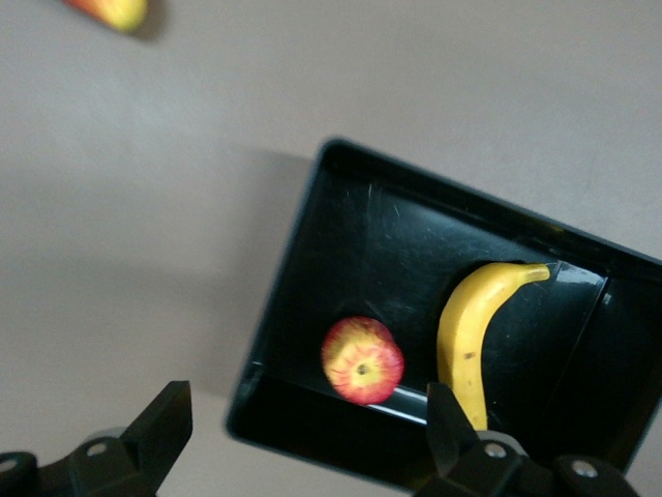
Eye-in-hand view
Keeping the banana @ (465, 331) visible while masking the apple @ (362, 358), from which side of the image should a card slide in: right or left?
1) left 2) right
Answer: 1
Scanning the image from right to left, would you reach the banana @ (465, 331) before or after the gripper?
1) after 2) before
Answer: 2
